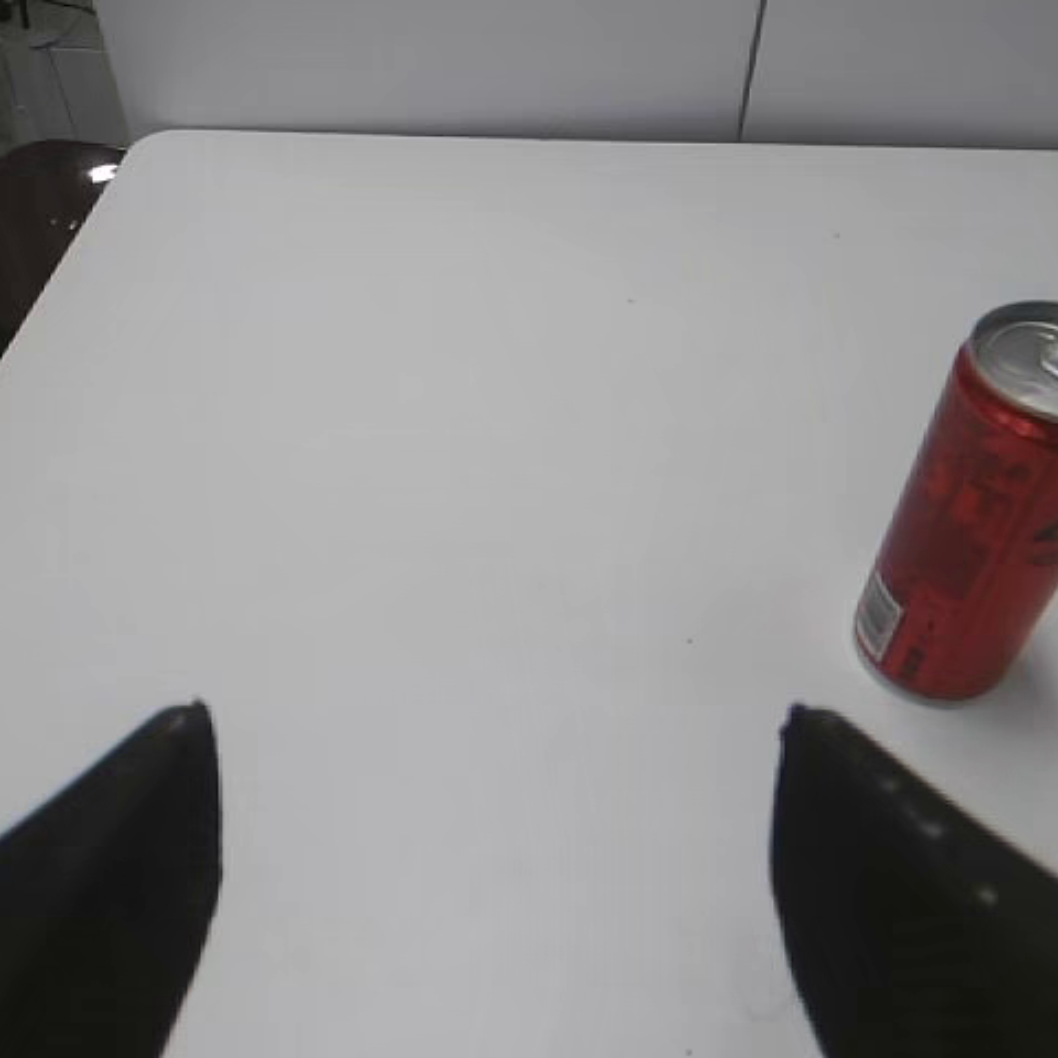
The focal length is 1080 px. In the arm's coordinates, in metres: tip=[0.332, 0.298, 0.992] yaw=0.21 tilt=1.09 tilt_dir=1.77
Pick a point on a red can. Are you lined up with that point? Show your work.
Red can: pixel (1054, 391)
Going straight down, the gripper lands: below the image
Gap right in the image: about 0.163 m
Gap up in the image: about 0.176 m
Image right, in the arm's axes = (cos(yaw), sin(yaw)) = (cos(0.21), sin(0.21)) = (0.978, 0.208)
Image up, in the arm's axes = (-sin(yaw), cos(yaw)) = (-0.208, 0.978)
Move = gap right * image right + gap up * image up = 0.163 * (0.978, 0.208) + 0.176 * (-0.208, 0.978) = (0.123, 0.206) m
New position = tip + move = (0.332, 0.298) + (0.123, 0.206) = (0.455, 0.504) m
Length of the move = sqrt(0.123^2 + 0.206^2) = 0.240 m
Lined up (within 0.02 m)? 0.240 >= 0.02, so no
